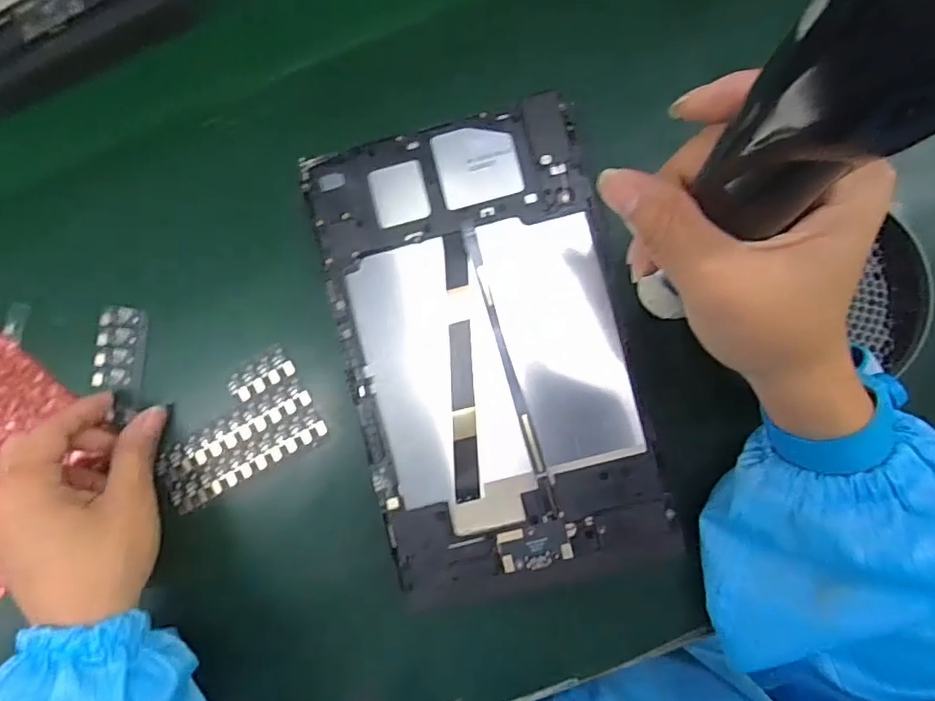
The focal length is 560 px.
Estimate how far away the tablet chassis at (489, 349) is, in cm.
29.8
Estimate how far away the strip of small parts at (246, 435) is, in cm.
32.5
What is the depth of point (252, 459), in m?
0.32
